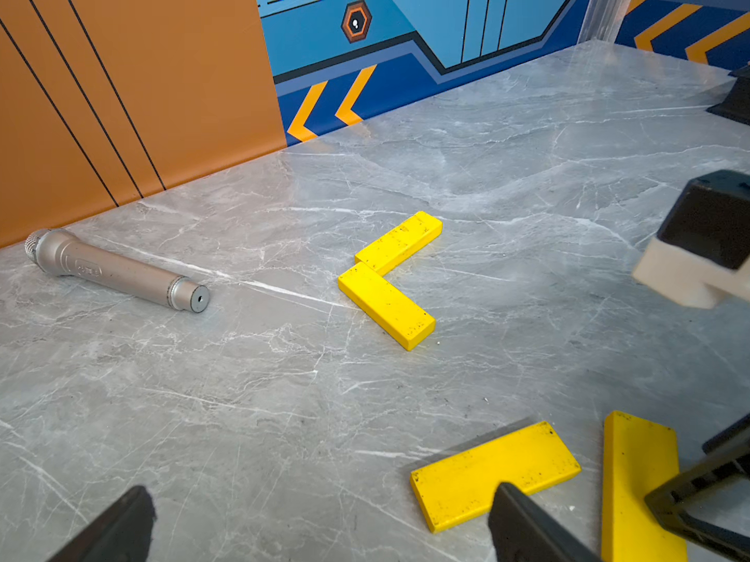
The camera sees the grey metal cylinder at (62, 255) at a depth of 14 in.
In the left-right direction, the grey metal cylinder at (62, 255) is displaced from the claw by 11 in to the left.
The off-center distance of the bright yellow rectangular block at (408, 238) from the gripper centerline is 3 in to the right.
